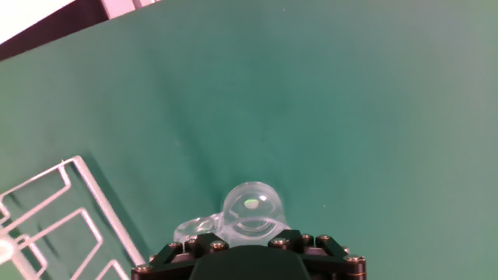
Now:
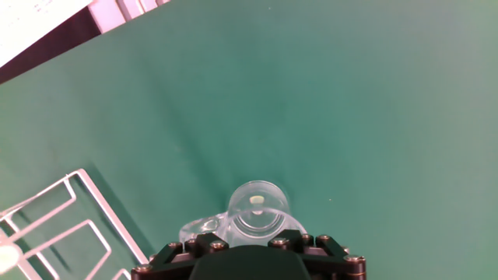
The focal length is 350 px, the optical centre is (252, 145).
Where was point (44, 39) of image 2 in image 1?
[48, 20]
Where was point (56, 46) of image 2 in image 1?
[60, 28]
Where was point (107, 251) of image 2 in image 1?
[99, 241]
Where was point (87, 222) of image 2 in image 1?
[80, 211]
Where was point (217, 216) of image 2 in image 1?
[212, 217]
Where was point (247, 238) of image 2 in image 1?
[242, 239]
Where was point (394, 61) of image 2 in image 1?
[404, 74]
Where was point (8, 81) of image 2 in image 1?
[7, 60]
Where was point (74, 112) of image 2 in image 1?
[74, 98]
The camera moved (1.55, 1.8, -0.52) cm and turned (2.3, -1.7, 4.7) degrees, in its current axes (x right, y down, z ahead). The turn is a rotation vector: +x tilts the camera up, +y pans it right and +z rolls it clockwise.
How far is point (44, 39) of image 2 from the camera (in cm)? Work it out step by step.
In image 1: (48, 20)
Lens distortion: small
With the camera's turn undone = (48, 20) rotated by (-2.3, 1.7, -4.7) degrees = (55, 54)
Disparity in y = 54 - 39 = 15 px
Pixels from centre = 54 - 145 = -91 px
Depth = (focal length × move down - pixels from centre × move ahead) / disparity = (350 × 1.8 - (-91) × (-0.52)) / 15 = (630 - 47.32) / 15 = 582.68 / 15 = 38.8 cm
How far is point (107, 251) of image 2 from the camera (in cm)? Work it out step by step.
In image 1: (99, 241)
Lens distortion: small
With the camera's turn undone = (99, 241) rotated by (-2.3, 1.7, -4.7) degrees = (118, 267)
Disparity in y = 267 - 251 = 16 px
Pixels from centre = 267 - 145 = 122 px
Depth = (focal length × move down - pixels from centre × move ahead) / disparity = (350 × 1.8 - 122 × (-0.52)) / 16 = (630 - (-63.44)) / 16 = 693.44 / 16 = 43.3 cm
